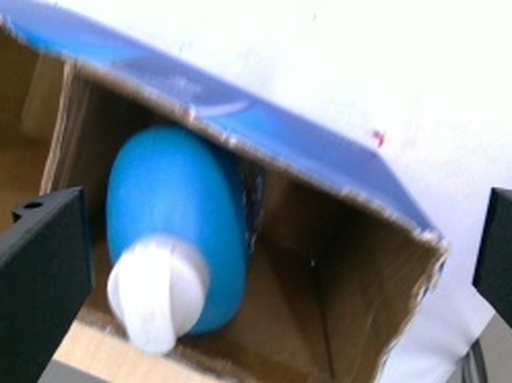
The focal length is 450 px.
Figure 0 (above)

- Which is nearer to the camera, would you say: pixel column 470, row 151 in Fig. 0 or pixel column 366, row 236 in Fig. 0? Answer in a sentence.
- Between pixel column 470, row 151 in Fig. 0 and pixel column 366, row 236 in Fig. 0, the one more in the foreground is pixel column 366, row 236 in Fig. 0.
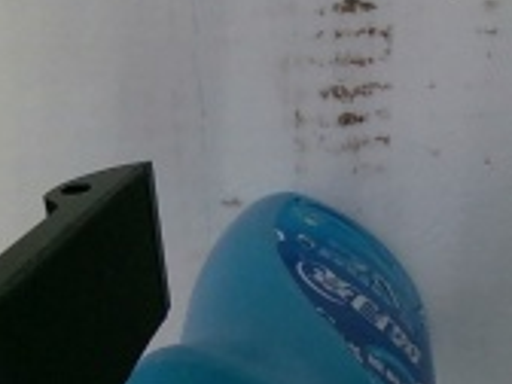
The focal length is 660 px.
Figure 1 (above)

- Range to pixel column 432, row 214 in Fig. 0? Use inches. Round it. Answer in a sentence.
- Relative to the camera, pixel column 432, row 214 in Fig. 0 sits at a depth of 13 inches.
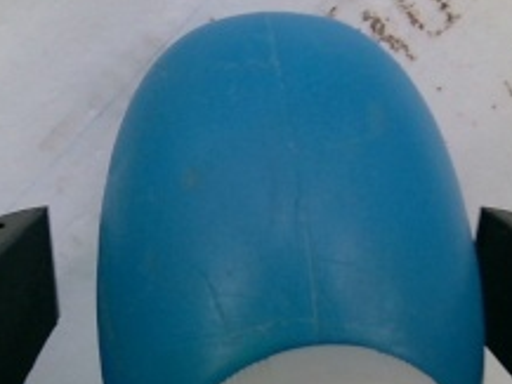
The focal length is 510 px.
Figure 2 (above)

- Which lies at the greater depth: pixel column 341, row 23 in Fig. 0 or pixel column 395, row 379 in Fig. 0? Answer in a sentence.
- Comparing pixel column 341, row 23 in Fig. 0 with pixel column 395, row 379 in Fig. 0, the object at greater depth is pixel column 395, row 379 in Fig. 0.
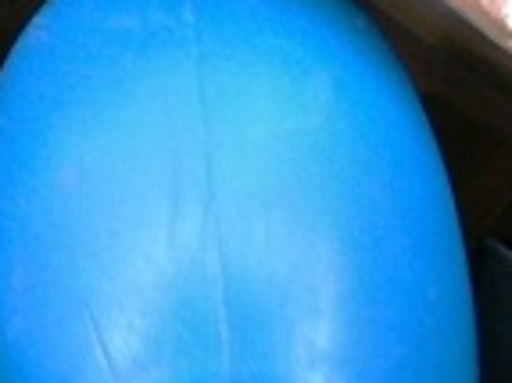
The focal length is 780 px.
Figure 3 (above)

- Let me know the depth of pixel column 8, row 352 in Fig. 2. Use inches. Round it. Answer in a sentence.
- The depth of pixel column 8, row 352 in Fig. 2 is 3 inches.
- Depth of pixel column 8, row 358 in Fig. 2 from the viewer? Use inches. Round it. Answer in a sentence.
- Along the camera's viewing axis, pixel column 8, row 358 in Fig. 2 is 3 inches out.
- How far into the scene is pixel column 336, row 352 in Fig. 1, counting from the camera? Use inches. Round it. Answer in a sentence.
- Measured from the camera, pixel column 336, row 352 in Fig. 1 is 6 inches away.
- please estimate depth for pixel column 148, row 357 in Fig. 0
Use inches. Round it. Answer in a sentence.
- The distance from the camera to pixel column 148, row 357 in Fig. 0 is 15 inches.
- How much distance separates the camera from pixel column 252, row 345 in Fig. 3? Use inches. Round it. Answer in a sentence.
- Looking through the camera, pixel column 252, row 345 in Fig. 3 is about 3 inches away.
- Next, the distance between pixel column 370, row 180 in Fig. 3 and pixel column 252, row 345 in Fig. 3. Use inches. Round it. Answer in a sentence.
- distance from pixel column 370, row 180 in Fig. 3 to pixel column 252, row 345 in Fig. 3 is roughly 1 inch
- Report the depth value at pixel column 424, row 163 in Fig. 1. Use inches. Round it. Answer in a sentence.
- The camera sees pixel column 424, row 163 in Fig. 1 at a depth of 10 inches.
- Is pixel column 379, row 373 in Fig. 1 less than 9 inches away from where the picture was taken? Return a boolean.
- True
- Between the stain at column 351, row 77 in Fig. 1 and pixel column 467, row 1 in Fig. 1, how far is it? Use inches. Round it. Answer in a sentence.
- Going straight from pixel column 467, row 1 in Fig. 1 to the stain at column 351, row 77 in Fig. 1 covers 2 inches.
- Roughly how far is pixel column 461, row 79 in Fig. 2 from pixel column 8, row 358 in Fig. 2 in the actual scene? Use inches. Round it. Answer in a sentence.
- Between pixel column 461, row 79 in Fig. 2 and pixel column 8, row 358 in Fig. 2, the distance is 8 inches.
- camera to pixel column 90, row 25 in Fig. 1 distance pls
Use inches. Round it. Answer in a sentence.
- The estimated depth of pixel column 90, row 25 in Fig. 1 from the camera is 11 inches.
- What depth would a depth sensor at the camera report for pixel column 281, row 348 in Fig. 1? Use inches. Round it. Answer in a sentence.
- The z-distance from the camera to pixel column 281, row 348 in Fig. 1 is 6 inches.
